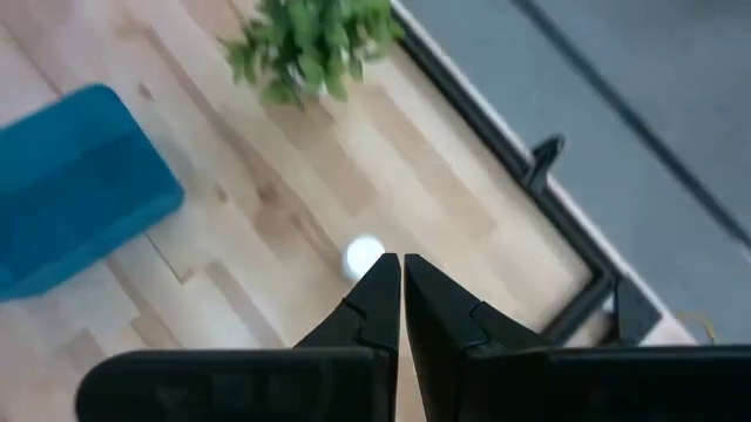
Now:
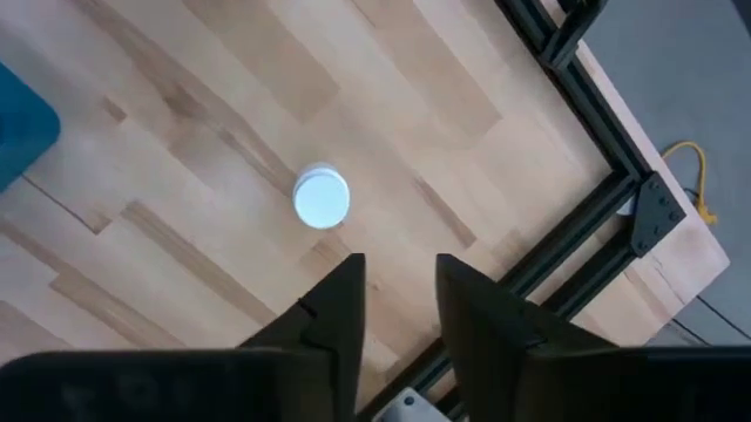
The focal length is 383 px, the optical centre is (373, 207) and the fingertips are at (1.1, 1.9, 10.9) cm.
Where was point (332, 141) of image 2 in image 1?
[372, 231]
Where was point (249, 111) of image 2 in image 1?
[314, 205]
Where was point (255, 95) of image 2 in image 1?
[320, 194]
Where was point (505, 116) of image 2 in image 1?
[499, 223]
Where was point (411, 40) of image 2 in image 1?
[429, 166]
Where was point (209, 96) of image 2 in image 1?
[289, 192]
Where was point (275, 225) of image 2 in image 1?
[319, 291]
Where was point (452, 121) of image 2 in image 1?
[460, 223]
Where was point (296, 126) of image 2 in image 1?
[347, 217]
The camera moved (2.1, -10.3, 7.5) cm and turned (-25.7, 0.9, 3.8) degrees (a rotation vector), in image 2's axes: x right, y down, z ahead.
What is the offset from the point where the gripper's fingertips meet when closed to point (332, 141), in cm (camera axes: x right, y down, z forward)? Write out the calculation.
In image 1: (372, 231)
Lens distortion: small
Without the rotation = (372, 231) rotated by (25.7, -0.9, -3.8) degrees = (361, 52)
Disparity in y = 52 − 141 = -89 px
Pixels from centre = 52 − 207 = -155 px
Depth = (focal length × move down − pixels from centre × move ahead) / disparity = (383 × (-10.3) − (-155) × 7.5) / (-89) = (-3944.9 − (-1162.5)) / (-89) = -2782.4 / (-89) = 31.3 cm
Right of the camera = (x − centre x) × depth / focal length = (332 − 373) × 31.3 / 383 = -3.4 cm
Down from the camera = (y − centre y) × depth / focal length = (141 − 207) × 31.3 / 383 = -5.4 cm
Offset = (right, down, depth) − fingertips = (-3.4, -5.4, 31.3) − (1.1, 1.9, 10.9) = (-4.5, -7.3, 20.4) cm
Between the fingers? no
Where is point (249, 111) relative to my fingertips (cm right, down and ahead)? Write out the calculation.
In image 1: (314, 205)
Lens distortion: small
Without the rotation = (314, 205) rotated by (25.7, -0.9, -3.8) degrees = (295, 25)
Disparity in y = 25 − 111 = -86 px
Pixels from centre = 25 − 207 = -182 px
Depth = (focal length × move down − pixels from centre × move ahead) / disparity = (383 × (-10.3) − (-182) × 7.5) / (-86) = (-3944.9 − (-1365)) / (-86) = -2579.9 / (-86) = 30.0 cm
Right of the camera = (x − centre x) × depth / focal length = (249 − 373) × 30.0 / 383 = -9.7 cm
Down from the camera = (y − centre y) × depth / focal length = (111 − 207) × 30.0 / 383 = -7.5 cm
Offset = (right, down, depth) − fingertips = (-9.7, -7.5, 30.0) − (1.1, 1.9, 10.9) = (-10.8, -9.4, 19.1) cm
Between the fingers? no
